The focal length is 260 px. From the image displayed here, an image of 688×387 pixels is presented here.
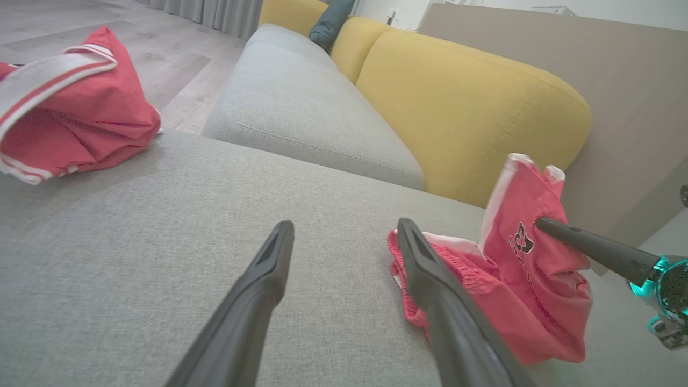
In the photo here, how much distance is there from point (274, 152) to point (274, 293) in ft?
1.687

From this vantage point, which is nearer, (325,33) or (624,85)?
(624,85)

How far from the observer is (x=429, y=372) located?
0.205m

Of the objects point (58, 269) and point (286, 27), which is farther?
point (286, 27)

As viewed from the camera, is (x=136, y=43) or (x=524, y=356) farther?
(x=136, y=43)

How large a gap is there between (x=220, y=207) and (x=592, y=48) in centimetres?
107.5

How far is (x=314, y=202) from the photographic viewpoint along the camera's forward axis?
323mm

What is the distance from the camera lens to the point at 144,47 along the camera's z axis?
1640 mm

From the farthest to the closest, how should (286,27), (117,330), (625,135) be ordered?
1. (286,27)
2. (625,135)
3. (117,330)

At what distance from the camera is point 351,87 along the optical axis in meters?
1.197

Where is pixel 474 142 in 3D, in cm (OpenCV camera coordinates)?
(33.2, -15.9, 66.2)

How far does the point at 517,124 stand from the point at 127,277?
73.7 cm

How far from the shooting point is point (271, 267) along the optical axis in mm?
80

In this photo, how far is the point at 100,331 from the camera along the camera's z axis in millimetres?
146

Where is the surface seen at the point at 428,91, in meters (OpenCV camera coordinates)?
(0.283, -0.382, 0.878)

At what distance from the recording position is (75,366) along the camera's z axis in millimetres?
130

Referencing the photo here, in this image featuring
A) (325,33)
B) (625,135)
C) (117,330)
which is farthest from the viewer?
(325,33)

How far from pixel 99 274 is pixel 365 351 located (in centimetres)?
19.3

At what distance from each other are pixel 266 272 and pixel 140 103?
27.3 cm

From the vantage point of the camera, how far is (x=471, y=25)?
1.220 metres

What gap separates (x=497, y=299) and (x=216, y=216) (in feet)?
0.842

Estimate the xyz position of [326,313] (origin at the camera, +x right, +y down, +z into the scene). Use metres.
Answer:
(-0.014, 0.087, 0.210)

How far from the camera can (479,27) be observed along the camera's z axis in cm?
116.7
